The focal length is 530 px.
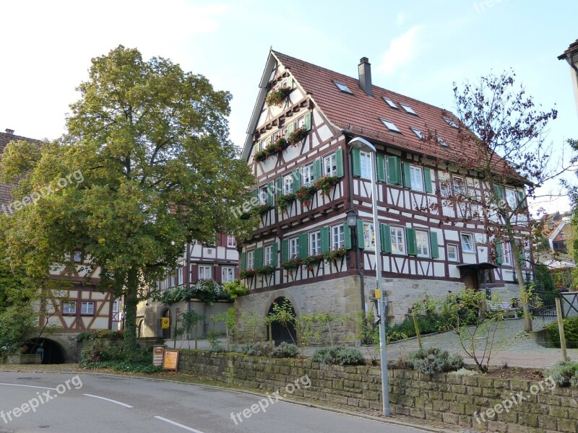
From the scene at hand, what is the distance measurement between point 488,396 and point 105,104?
16.5 metres

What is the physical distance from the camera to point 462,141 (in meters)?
18.2

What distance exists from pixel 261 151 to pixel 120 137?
901 centimetres

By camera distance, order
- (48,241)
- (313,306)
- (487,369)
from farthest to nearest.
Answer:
(313,306), (48,241), (487,369)

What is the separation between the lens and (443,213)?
23594 mm

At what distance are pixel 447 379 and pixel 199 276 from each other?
26.5m

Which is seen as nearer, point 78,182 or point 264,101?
point 78,182

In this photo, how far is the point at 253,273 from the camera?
25.8 m

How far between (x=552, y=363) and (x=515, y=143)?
8.63m

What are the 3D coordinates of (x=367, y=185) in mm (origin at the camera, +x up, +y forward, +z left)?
(1227, 21156, -3132)

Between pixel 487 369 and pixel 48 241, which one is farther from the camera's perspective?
pixel 48 241

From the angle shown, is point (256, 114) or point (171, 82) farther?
point (256, 114)

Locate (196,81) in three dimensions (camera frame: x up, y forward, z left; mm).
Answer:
(5405, 21125, 3675)

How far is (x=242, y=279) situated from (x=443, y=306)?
17305 millimetres

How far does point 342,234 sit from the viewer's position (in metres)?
20.7

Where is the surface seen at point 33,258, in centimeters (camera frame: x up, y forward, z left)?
(-143, 1795, 866)

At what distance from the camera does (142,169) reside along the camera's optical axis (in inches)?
769

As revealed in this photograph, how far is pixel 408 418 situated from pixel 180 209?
40.5 feet

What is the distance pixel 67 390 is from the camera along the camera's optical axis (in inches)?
572

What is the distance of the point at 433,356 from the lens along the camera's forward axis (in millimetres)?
10430

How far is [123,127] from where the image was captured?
19047 mm

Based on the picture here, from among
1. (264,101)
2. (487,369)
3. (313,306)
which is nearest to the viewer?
(487,369)

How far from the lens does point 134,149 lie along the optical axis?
62.2 feet
